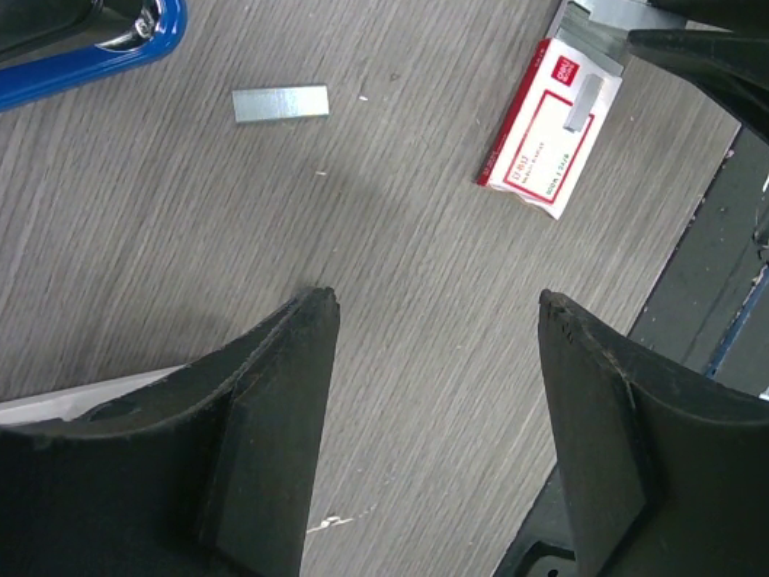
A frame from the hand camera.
Is the gripper lined up with the red-and-white box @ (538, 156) to within 2 centimetres? Answer yes or no.
=> No.
Robot self-check: advance 5.5 centimetres in gripper direction; still short of the red-and-white box? Answer yes or no.
=> Yes.
Is the tool tip left of the silvery staple strip @ (306, 101)? Answer yes or no.
=> No.
How far ahead of the fingertips, along the approach axis, is the silvery staple strip @ (306, 101)? Don't use digits.
=> Ten centimetres.
